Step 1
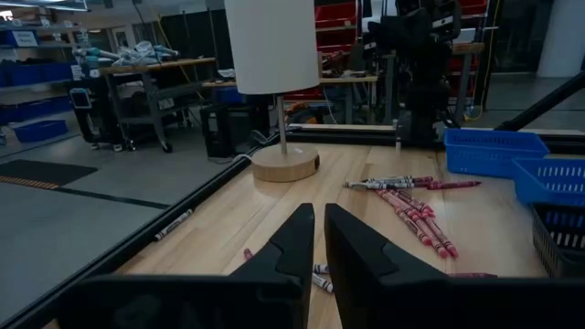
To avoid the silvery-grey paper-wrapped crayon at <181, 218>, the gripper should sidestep right.
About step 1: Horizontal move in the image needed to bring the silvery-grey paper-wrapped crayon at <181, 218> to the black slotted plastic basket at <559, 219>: right.
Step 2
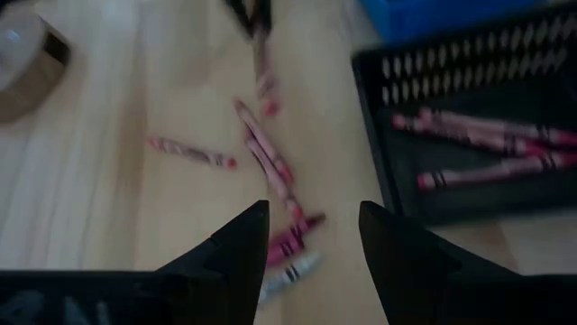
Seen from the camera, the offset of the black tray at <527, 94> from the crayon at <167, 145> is 0.269 m to the right, 0.031 m up and 0.061 m back.
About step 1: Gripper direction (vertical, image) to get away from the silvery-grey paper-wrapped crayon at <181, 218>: up.
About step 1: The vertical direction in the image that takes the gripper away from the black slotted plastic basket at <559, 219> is up.
